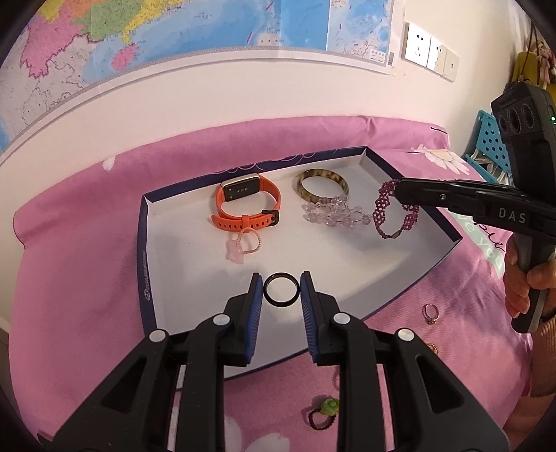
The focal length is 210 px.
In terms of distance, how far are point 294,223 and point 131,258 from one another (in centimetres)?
17.0

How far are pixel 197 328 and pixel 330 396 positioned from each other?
111 millimetres

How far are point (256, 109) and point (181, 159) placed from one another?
0.128 meters

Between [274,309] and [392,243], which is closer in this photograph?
[274,309]

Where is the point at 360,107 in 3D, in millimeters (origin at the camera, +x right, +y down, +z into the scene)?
(150, -216, 334)

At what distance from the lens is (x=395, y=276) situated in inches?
6.88

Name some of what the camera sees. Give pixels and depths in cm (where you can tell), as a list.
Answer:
- blue crate (487, 153)
- small pink ring (243, 245)
- green-stone ring (325, 411)
- clear crystal bracelet (335, 216)
- tortoiseshell bangle (321, 183)
- orange watch (248, 203): 22.6 cm

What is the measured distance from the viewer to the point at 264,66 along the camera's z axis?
0.762ft

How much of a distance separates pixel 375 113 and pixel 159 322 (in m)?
0.462

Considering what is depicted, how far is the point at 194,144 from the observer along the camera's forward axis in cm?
25.8

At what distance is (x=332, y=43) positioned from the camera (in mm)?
228

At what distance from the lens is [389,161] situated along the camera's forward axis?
0.302 meters

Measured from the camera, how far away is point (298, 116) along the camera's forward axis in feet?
0.999

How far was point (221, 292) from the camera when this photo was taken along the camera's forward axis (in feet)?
0.524

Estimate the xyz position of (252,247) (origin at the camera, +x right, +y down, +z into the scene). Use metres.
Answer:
(-0.025, 0.020, 0.190)

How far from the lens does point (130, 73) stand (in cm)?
16.3

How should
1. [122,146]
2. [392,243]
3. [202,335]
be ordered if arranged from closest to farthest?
[202,335] → [392,243] → [122,146]
